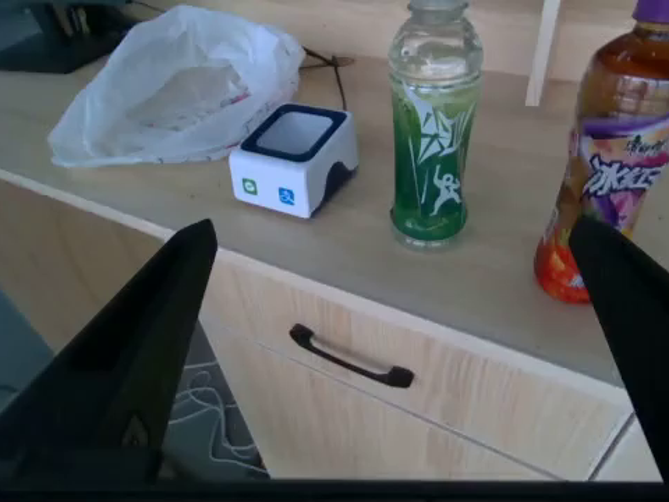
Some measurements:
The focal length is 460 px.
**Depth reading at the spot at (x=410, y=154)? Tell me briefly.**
That's 339 mm.

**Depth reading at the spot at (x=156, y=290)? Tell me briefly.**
That's 96 mm.

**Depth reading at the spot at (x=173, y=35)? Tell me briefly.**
That's 697 mm.

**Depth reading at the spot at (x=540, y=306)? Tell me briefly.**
That's 352 mm.

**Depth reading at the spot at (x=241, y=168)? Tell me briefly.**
That's 455 mm.

